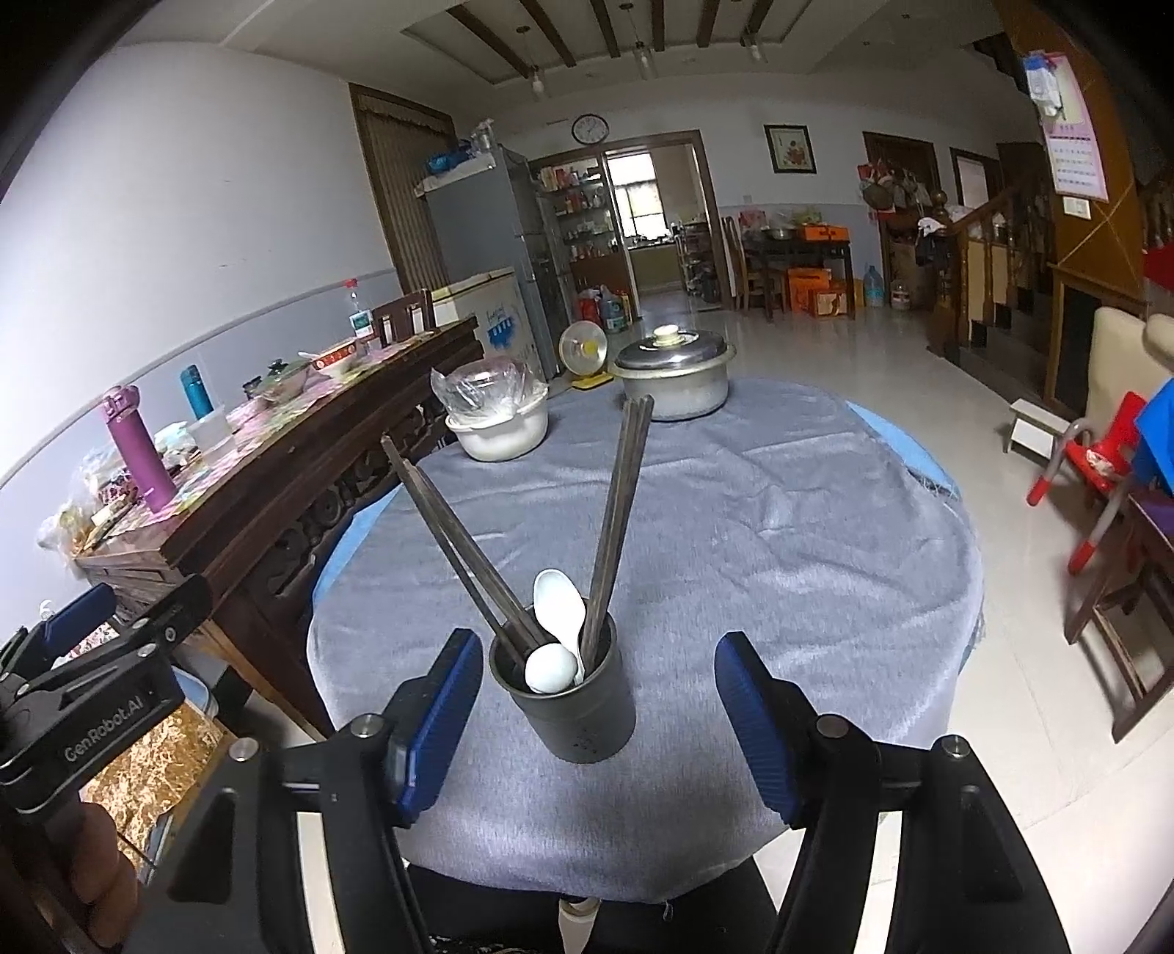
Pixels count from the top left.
- From which side should air be blown at the grey cloth seen at (776, 521) to move it away from the photo's middle, right or left?
- Left.
- Looking at this photo's reflection in a mirror, which side of the picture is the grey cloth seen at (776, 521) on, left or right?
- Left.
